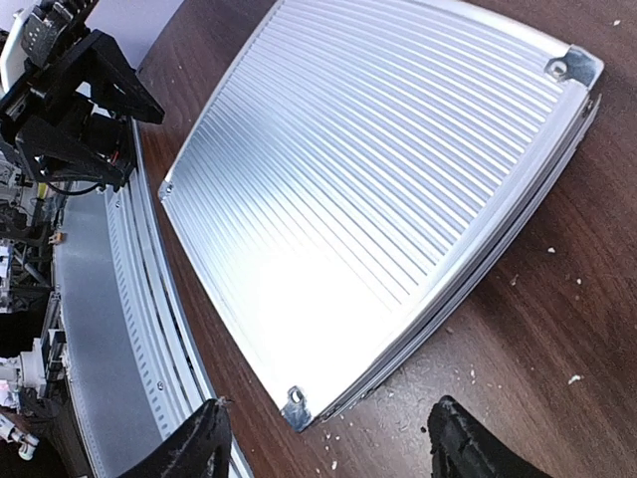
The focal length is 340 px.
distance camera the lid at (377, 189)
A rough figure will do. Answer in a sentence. The lid at (377, 189) is at a depth of 134 mm.
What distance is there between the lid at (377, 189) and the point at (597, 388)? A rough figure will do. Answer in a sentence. The direct distance between the lid at (377, 189) and the point at (597, 388) works out to 149 mm.
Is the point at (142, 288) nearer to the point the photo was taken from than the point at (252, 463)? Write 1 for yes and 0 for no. 0
